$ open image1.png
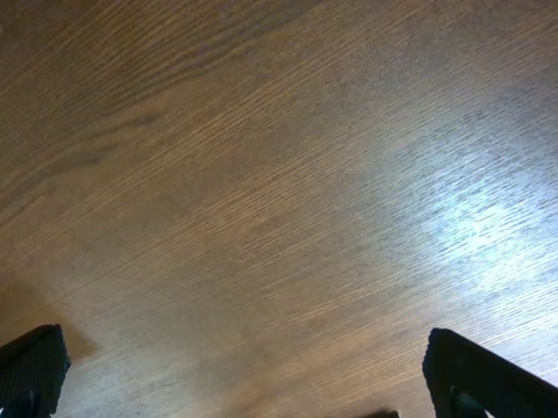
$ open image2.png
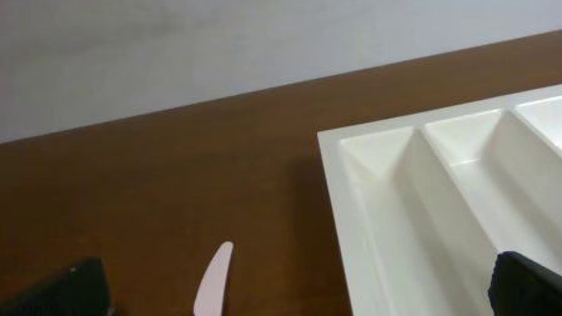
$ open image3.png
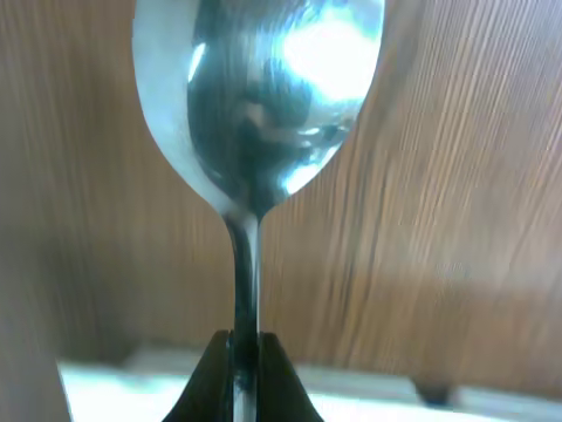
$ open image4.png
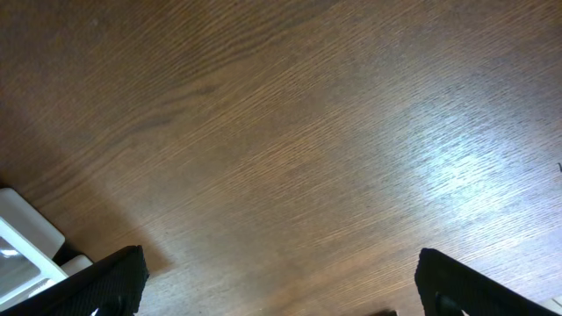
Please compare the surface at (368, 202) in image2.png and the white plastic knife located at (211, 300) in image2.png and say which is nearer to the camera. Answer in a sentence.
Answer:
The white plastic knife located at (211, 300) in image2.png sits closer.
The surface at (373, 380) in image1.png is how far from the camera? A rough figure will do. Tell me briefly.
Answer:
Depth: 33 cm.
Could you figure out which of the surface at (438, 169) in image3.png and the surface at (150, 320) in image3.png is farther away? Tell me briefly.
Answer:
The surface at (150, 320) in image3.png, by depth.
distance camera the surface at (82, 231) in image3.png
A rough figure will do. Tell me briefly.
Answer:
Looks like 22 cm.
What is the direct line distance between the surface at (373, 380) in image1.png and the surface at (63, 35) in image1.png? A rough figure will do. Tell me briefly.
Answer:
Roughly 35 cm in a straight line.
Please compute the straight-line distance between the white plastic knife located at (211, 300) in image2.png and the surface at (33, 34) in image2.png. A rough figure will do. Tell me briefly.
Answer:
About 49 cm apart.
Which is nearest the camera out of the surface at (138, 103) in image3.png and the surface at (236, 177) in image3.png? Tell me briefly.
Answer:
The surface at (236, 177) in image3.png, it seems.
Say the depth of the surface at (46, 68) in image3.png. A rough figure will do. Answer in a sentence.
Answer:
That's 18 cm.
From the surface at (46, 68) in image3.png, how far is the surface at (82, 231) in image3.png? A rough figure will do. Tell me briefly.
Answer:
Approximately 9 cm.
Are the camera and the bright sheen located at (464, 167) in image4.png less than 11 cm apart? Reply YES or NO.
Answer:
NO
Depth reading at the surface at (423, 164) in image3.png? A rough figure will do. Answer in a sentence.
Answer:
It's about 20 cm away.
